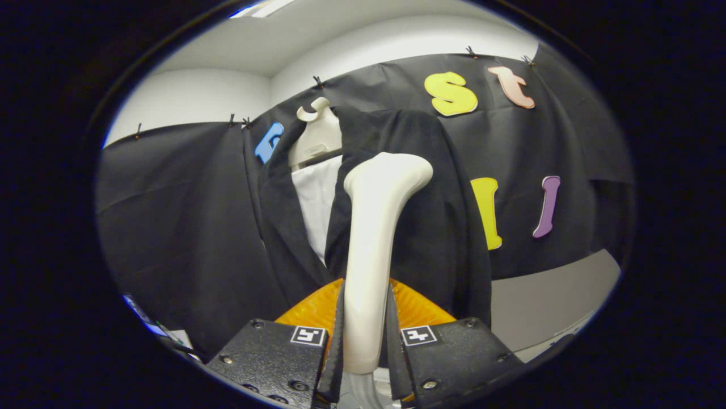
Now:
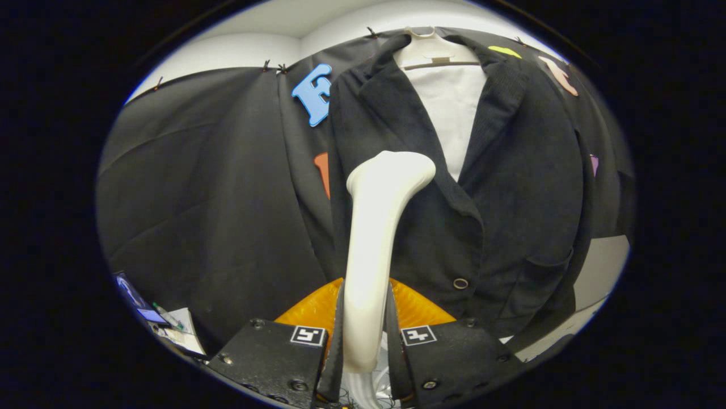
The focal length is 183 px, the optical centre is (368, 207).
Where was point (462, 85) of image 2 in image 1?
[326, 186]
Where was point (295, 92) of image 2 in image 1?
[257, 151]
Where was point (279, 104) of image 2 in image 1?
[245, 162]
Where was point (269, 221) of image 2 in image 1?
[244, 267]
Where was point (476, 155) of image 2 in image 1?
[331, 250]
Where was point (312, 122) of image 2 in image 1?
hidden
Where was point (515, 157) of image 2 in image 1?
hidden
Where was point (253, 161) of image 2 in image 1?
[227, 216]
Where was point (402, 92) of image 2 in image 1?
[286, 199]
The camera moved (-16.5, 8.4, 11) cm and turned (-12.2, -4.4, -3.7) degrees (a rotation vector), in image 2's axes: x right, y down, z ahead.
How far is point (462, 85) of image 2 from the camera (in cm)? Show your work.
Match in image 1: (326, 186)
Lens distortion: too large to triangulate
Depth by eye: about 16.1 cm
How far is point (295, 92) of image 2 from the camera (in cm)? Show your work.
Match in image 1: (257, 151)
Lens distortion: too large to triangulate
Depth by eye: about 70.4 cm
